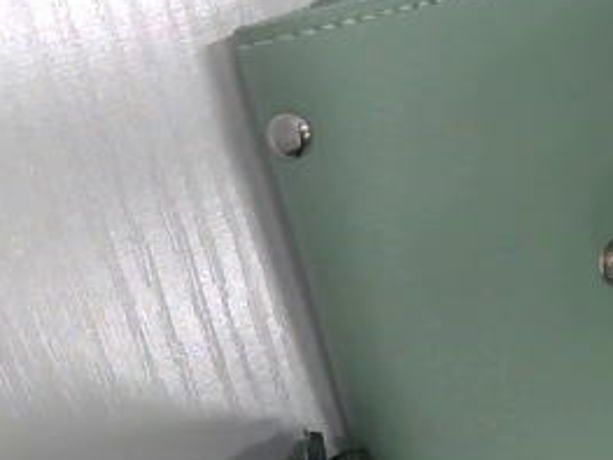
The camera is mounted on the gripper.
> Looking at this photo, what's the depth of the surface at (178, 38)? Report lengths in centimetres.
13.6 cm.
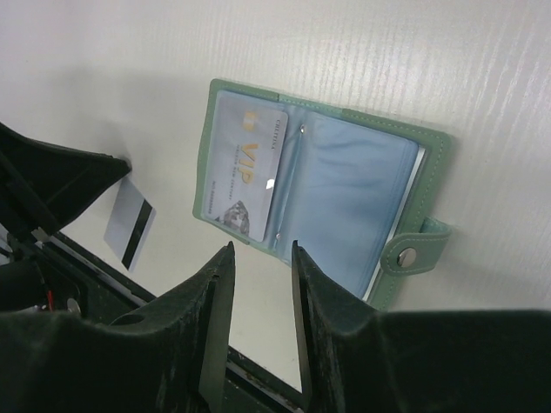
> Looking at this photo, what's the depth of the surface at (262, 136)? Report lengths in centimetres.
21.3 cm.
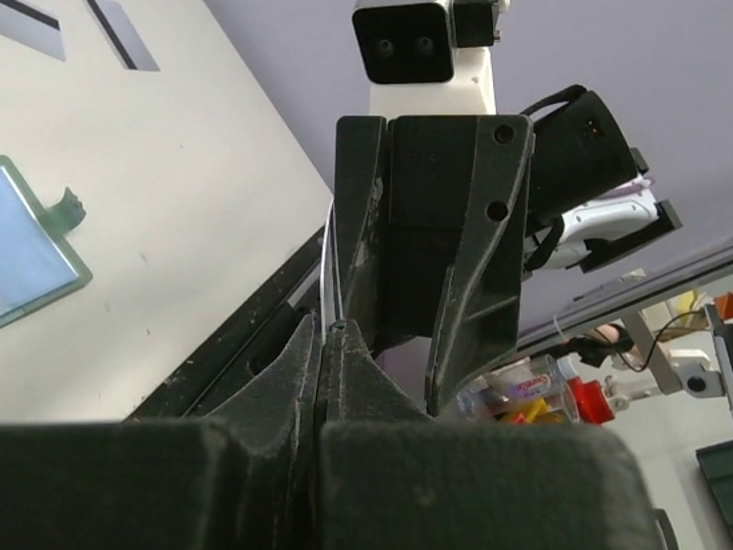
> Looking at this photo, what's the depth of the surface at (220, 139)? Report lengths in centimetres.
59.6 cm.
